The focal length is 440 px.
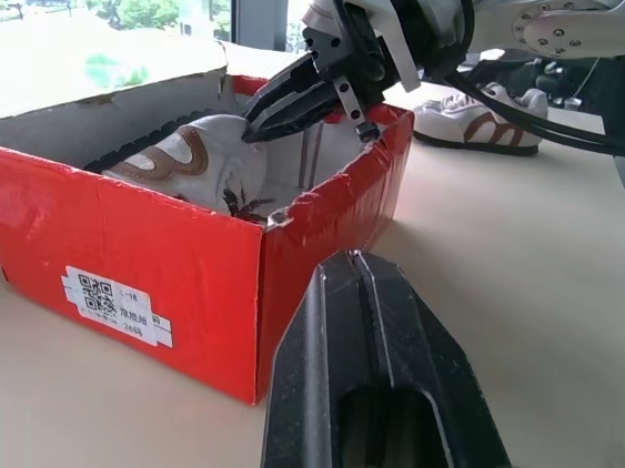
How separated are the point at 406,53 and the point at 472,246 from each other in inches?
5.53

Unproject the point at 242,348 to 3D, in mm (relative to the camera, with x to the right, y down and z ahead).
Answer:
(-26, 43, 164)

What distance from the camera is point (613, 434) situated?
7.29 inches

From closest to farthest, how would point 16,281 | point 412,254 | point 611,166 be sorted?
point 16,281 → point 412,254 → point 611,166

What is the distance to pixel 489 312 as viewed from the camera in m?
0.248

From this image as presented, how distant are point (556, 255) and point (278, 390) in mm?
305

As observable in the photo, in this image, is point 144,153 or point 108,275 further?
point 144,153

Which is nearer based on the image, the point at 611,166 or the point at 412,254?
the point at 412,254

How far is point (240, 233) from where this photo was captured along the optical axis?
14.1 cm

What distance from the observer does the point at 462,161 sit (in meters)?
0.453

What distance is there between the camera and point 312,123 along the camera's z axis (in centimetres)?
28.6

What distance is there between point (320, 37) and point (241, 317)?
16.1cm

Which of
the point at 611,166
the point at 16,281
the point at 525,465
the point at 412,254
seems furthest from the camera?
the point at 611,166

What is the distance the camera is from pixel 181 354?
18.2cm

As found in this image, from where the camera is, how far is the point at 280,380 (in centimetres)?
6.4

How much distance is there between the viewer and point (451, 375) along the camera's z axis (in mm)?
62

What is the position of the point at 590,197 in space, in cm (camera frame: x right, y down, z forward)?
(26.1, -3.4, 40.6)

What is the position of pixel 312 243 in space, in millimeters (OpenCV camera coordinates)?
(0, 4, 166)

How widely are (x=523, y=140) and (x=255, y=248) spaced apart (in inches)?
16.89

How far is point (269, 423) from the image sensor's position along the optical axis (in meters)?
0.061

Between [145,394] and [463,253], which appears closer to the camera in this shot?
[145,394]

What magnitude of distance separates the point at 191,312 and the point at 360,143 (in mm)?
185

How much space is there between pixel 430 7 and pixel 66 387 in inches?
10.23
